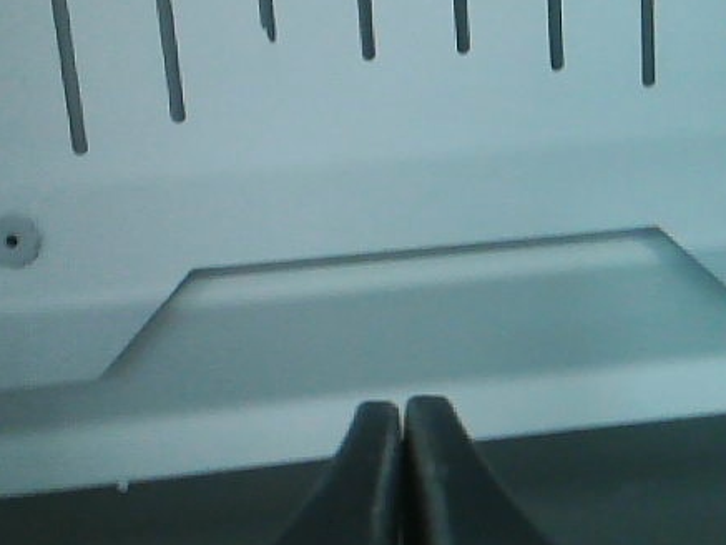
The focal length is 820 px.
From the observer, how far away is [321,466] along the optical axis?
921mm

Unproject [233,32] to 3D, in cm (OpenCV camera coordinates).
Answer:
(-13.1, -24.4, 83.1)

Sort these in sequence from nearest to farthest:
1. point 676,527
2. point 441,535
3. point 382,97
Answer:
point 441,535 < point 676,527 < point 382,97

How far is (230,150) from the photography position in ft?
2.78

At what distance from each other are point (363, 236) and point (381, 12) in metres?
0.23

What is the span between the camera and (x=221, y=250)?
34.08 inches

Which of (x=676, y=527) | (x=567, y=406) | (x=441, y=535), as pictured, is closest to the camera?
(x=441, y=535)

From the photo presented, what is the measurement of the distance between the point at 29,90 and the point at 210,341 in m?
0.32

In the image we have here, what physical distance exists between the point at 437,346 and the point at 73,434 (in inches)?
16.17

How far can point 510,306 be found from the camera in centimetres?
91.5

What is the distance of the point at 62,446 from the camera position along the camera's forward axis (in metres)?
0.93

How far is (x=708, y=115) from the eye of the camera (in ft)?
2.85

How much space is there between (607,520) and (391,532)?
726 millimetres

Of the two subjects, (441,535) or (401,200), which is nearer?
(441,535)

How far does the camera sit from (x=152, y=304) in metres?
0.87

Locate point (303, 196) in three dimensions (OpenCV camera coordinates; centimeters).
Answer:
(-6.2, -8.0, 86.0)

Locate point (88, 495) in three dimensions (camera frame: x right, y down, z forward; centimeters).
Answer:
(-29.4, 24.0, 91.0)

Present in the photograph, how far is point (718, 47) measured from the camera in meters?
0.86

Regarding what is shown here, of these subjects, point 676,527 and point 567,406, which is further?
point 567,406

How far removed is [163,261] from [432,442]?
2.601 ft

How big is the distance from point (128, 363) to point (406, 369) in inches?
11.95

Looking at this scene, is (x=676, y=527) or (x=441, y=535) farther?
(x=676, y=527)

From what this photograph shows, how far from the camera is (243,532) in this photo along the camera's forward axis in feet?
2.62
